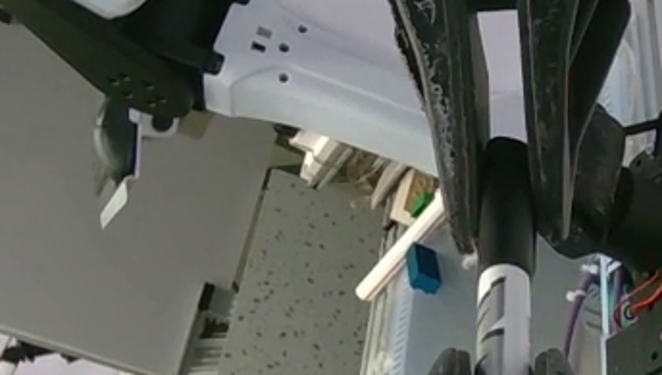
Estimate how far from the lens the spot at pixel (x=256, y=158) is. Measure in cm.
276.9 cm.
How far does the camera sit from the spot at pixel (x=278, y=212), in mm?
2728 mm.
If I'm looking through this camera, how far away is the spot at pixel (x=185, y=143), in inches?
106.5 in.
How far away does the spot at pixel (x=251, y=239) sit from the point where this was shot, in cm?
264.6 cm.
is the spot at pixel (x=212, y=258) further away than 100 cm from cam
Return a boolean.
True
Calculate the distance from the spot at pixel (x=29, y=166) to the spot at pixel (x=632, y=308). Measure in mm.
2184 mm.
